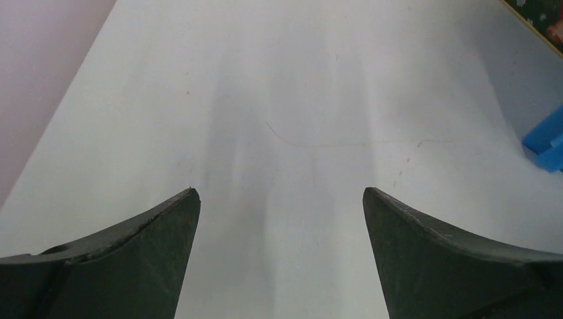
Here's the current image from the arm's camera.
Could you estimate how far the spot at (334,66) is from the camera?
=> 30 cm.
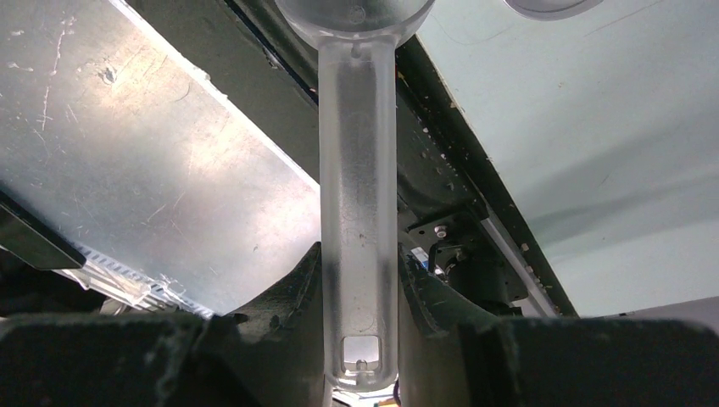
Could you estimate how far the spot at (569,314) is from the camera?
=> 53 cm.
